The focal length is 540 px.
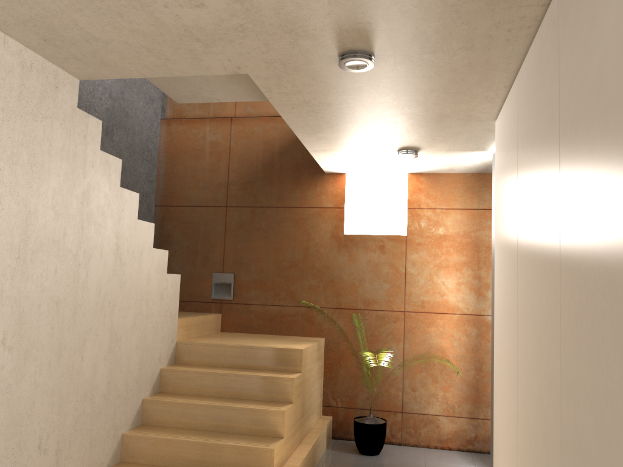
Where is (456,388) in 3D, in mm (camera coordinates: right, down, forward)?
(1311, 1404, 4873)

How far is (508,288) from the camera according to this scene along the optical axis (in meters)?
2.84

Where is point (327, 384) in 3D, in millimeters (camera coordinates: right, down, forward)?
(147, 1429, 5099)

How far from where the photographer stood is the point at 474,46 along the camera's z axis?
2.45 m

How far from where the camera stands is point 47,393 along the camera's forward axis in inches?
112

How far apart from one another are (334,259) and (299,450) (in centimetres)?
186

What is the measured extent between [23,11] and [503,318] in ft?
9.14

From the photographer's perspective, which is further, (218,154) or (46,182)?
(218,154)

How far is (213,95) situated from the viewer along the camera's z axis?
4.10 m

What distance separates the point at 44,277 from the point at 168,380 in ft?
5.20

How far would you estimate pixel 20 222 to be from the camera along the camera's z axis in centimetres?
264

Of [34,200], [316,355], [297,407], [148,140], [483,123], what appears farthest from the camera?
[148,140]

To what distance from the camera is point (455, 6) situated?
2115mm

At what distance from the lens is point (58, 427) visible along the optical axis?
2.95 meters

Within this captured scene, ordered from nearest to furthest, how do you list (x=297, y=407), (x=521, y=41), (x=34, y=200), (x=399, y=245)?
(x=521, y=41), (x=34, y=200), (x=297, y=407), (x=399, y=245)

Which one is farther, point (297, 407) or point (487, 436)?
point (487, 436)

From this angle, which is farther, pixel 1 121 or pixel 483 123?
pixel 483 123

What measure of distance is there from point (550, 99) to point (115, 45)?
1.97m

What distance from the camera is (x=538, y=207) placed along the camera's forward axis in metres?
2.18

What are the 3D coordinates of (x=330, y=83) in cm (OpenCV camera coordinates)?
(10, -83, 296)

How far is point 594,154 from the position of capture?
4.88ft

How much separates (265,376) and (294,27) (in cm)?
254

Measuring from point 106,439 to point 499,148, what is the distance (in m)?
3.05
